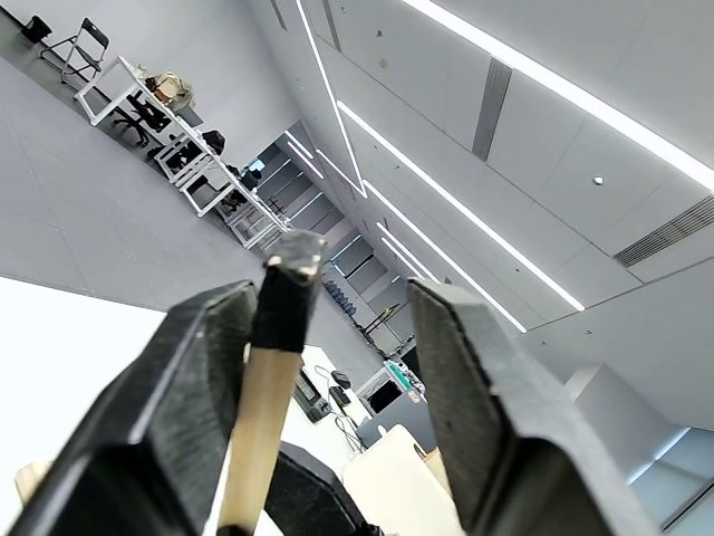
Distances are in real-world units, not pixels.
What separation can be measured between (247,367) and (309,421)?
77.2 cm

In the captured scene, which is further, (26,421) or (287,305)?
(26,421)

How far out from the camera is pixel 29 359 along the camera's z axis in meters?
0.330

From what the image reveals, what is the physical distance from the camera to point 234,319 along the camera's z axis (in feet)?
0.270

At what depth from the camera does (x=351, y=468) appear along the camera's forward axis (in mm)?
710

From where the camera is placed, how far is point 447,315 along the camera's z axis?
2.70 inches

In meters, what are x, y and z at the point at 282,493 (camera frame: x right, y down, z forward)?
(-0.030, 0.099, 0.155)

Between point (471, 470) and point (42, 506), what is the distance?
6.4 centimetres

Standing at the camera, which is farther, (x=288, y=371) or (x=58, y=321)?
(x=58, y=321)

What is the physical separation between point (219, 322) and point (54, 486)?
0.123 ft

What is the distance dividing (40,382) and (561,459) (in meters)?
0.431

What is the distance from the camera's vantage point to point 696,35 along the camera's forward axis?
1.363m

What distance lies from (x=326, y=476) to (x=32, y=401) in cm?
30.9

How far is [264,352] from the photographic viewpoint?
0.253 feet

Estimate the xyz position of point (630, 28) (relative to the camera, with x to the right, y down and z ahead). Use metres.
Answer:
(1.313, -1.148, 1.538)

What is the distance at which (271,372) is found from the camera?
7.8 centimetres

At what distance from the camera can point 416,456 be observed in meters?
0.659

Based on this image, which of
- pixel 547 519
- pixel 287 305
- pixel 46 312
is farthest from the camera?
pixel 46 312

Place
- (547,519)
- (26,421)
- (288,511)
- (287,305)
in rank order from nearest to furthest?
(547,519) → (287,305) → (288,511) → (26,421)

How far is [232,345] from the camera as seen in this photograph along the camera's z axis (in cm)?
8.2

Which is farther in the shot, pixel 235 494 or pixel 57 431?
pixel 57 431

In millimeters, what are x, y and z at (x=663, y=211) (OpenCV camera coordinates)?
(1925, -396, 2060)

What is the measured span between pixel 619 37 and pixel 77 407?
238.4 centimetres
